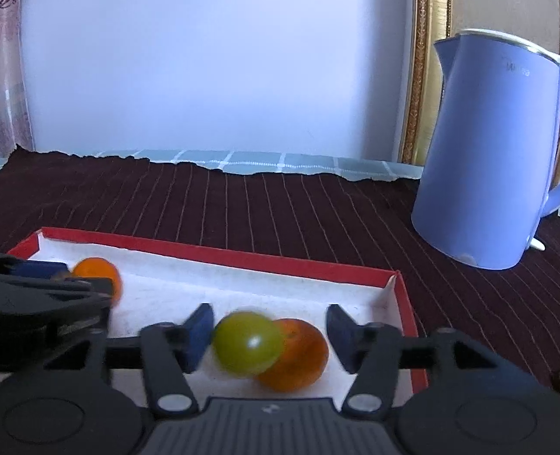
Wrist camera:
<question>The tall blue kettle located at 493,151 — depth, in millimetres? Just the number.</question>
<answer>249</answer>
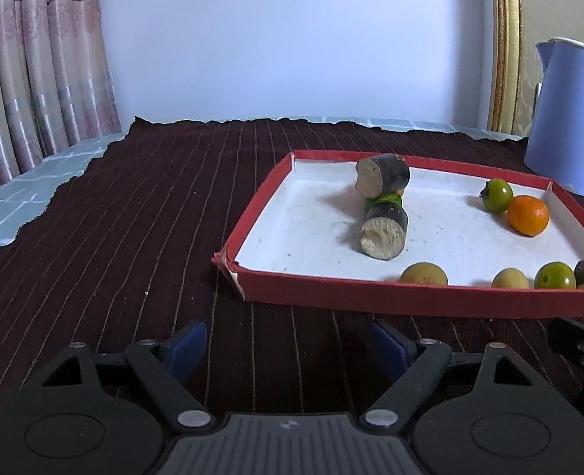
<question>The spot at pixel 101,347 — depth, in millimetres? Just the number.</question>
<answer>167</answer>
